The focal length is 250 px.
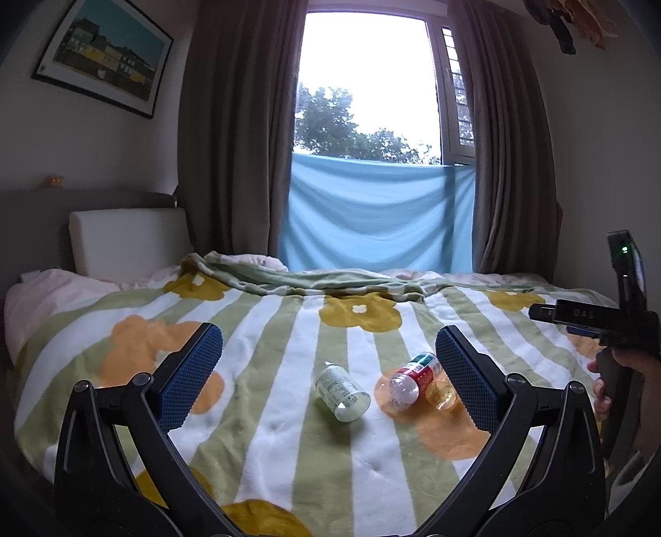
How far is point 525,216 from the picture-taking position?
1058mm

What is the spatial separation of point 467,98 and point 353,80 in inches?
25.55

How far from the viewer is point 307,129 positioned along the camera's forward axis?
4.042ft

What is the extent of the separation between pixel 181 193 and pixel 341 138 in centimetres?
85.7

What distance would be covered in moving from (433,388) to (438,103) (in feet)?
4.79

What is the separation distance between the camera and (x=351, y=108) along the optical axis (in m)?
1.22

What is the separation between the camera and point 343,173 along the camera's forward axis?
1.24 m

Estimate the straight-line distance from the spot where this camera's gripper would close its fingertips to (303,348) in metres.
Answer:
0.44

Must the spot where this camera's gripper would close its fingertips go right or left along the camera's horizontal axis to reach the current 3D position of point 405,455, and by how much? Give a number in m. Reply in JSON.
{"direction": "right", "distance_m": 0.101}

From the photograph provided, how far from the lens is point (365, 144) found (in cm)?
125.7

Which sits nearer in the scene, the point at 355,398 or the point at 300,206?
the point at 355,398

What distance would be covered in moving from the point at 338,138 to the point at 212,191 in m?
0.70

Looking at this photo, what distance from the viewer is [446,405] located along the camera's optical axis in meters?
0.34

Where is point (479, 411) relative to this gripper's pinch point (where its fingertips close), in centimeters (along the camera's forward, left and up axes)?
(-6.5, -5.2, -1.9)

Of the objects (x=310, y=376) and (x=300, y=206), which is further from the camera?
(x=300, y=206)

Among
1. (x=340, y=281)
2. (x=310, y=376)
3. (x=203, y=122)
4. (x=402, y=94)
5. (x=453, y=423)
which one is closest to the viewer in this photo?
(x=453, y=423)

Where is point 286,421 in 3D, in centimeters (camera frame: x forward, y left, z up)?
(31.9, 6.4, -24.7)

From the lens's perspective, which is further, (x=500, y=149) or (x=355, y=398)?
(x=500, y=149)

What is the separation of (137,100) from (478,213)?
67.90 inches

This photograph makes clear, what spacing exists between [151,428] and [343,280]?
2.736ft

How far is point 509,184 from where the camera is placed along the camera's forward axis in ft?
3.33

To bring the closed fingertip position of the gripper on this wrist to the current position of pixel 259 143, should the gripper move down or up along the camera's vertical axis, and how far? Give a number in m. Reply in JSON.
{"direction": "up", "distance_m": 0.526}

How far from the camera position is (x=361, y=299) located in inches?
30.73

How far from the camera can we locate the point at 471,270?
1273 mm

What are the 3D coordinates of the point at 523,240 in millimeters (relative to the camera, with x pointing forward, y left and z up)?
(1085, -1045, 86)

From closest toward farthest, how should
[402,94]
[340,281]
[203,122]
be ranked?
[340,281], [203,122], [402,94]

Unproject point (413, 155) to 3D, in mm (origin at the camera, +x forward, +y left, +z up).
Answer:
(1270, -461, 555)
